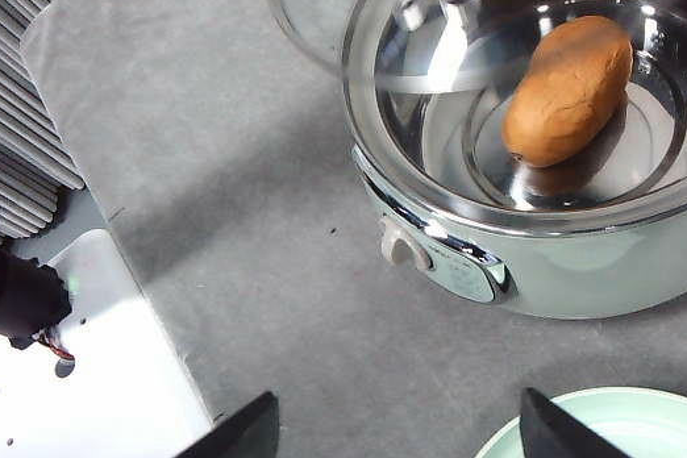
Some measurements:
Was the camera aimed too far left to have the orange-brown potato at [571, 91] centred? yes
With x increasing rightward, is the step dx from the orange-brown potato at [571, 91] to the image centre positive? no
